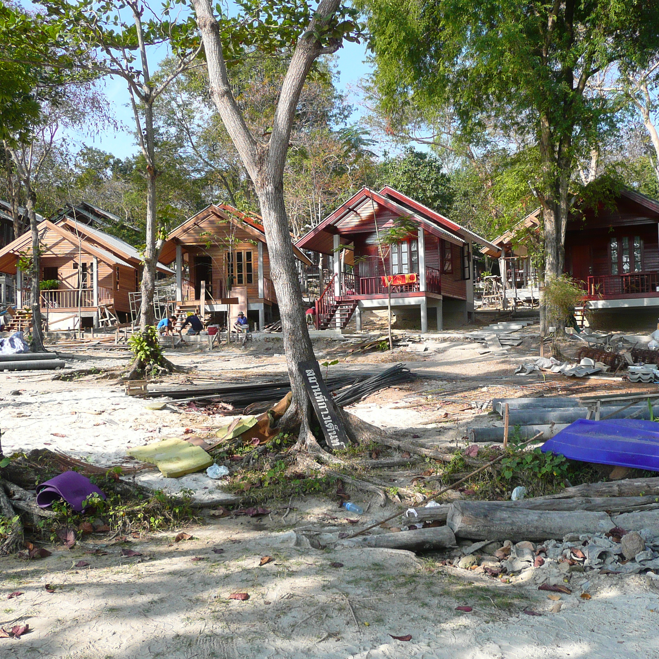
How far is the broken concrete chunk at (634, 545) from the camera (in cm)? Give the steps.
Edges: (622, 554), (642, 538)
Real size: about 19.4 cm
Apparent size = sqrt((642 - 622)^2 + (554 - 538)^2) = 26 px
Focal length: about 630 px
Distance from the camera = focal length * real size / apparent size = 630 * 19.4 / 26 = 470.1 cm
